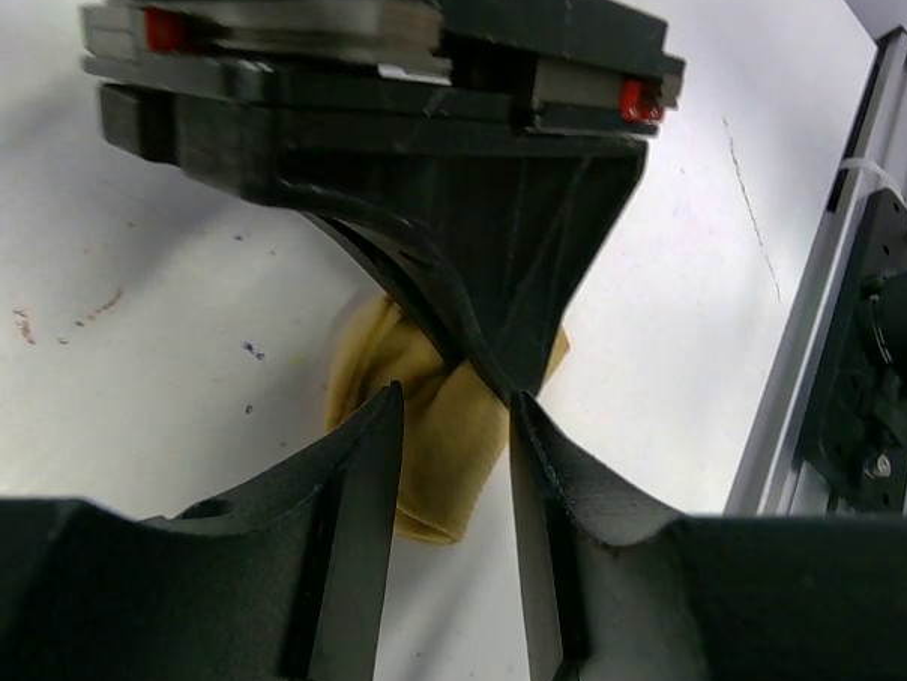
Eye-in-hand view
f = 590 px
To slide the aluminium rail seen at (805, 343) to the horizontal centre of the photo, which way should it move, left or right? Left
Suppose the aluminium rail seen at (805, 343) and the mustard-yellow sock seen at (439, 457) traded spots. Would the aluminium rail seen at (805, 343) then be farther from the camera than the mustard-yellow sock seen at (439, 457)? No
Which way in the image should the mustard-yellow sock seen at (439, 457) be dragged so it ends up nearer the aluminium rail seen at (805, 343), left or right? Right
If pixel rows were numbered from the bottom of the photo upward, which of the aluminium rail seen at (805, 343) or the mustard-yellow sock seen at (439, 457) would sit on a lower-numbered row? The mustard-yellow sock
